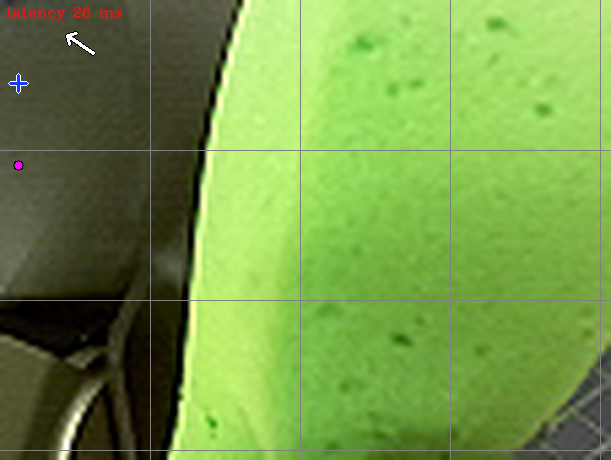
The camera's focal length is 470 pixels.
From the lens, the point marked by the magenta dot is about 34.6 centimeters away.
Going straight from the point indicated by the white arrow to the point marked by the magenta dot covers 10.7 centimeters.
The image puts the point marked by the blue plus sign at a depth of 34.9 centimeters.
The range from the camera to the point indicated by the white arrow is 33.8 centimeters.
